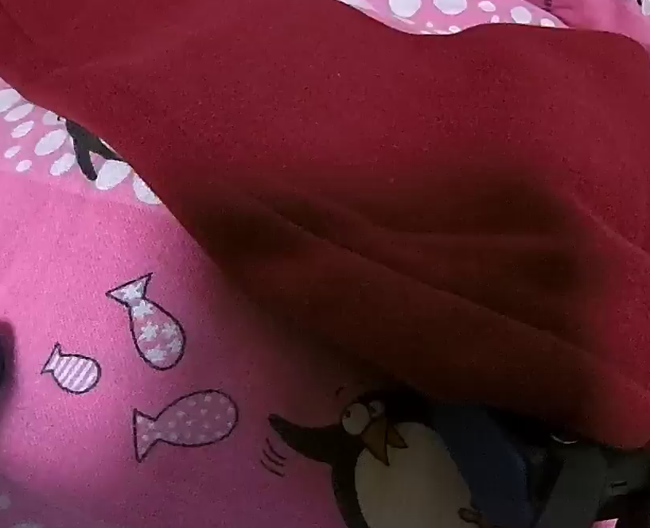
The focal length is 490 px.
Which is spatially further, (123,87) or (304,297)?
(123,87)

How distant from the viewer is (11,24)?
0.152 meters

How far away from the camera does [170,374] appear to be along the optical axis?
3.82 inches

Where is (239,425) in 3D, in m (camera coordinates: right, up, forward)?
(-0.016, -0.033, 0.095)

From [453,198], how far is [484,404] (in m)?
0.044

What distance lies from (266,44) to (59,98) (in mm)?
70

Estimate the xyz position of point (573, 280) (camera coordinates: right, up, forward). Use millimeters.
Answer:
(49, -5, 87)

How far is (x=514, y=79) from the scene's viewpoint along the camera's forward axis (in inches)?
4.88

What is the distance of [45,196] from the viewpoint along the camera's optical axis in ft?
0.374

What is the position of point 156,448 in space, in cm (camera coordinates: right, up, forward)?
(-3.1, -3.8, 8.8)

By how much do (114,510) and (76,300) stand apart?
0.159ft

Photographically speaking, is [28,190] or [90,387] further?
[28,190]

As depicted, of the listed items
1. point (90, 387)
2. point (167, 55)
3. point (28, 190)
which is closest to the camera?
point (90, 387)

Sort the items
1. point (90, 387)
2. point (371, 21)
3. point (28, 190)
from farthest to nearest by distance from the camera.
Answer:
point (371, 21)
point (28, 190)
point (90, 387)

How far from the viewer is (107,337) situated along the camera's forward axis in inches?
3.84

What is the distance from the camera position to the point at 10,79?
14.6 cm

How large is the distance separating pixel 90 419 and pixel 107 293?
0.098 feet

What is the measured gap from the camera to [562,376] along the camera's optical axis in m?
0.077

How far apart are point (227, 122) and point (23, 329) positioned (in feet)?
0.238

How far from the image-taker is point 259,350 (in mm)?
105

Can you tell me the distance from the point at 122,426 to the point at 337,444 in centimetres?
4.4

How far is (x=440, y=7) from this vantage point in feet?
0.735

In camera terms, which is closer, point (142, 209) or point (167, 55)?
point (142, 209)
